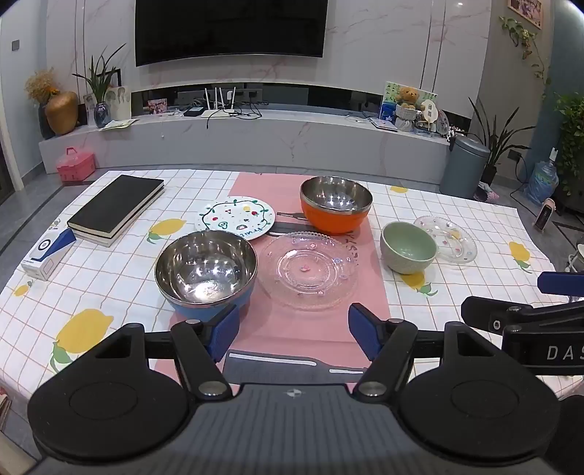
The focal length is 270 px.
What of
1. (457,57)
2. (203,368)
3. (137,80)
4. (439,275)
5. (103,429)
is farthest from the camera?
(137,80)

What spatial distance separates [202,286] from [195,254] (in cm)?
4.4

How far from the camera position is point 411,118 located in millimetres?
1503

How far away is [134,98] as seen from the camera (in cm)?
153.3

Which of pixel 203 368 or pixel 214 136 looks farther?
pixel 214 136

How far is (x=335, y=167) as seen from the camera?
1633 mm

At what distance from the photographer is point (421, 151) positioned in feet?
5.00

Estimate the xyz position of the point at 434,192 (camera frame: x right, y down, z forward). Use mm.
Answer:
(925, -339, 1584)

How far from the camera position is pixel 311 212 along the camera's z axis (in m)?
0.45

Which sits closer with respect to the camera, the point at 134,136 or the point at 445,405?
the point at 445,405

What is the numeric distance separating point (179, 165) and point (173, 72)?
26.17 inches

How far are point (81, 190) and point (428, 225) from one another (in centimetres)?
190.9

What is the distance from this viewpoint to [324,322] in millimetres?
347

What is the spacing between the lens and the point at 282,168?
1619 millimetres

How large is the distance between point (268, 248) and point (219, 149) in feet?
4.33

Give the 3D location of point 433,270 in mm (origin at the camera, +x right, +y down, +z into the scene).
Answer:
(249, 46, 436)

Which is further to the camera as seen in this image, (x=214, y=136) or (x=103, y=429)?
(x=214, y=136)

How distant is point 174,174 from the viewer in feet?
2.11

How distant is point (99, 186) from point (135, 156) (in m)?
1.19

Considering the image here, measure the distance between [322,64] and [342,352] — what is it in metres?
1.69

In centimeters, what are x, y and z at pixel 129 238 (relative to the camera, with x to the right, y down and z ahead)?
(-30.6, -1.1, 44.5)

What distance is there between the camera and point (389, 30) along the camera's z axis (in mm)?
1244

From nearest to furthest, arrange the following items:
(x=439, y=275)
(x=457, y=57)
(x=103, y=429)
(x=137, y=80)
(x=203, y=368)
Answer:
(x=103, y=429) < (x=203, y=368) < (x=439, y=275) < (x=457, y=57) < (x=137, y=80)
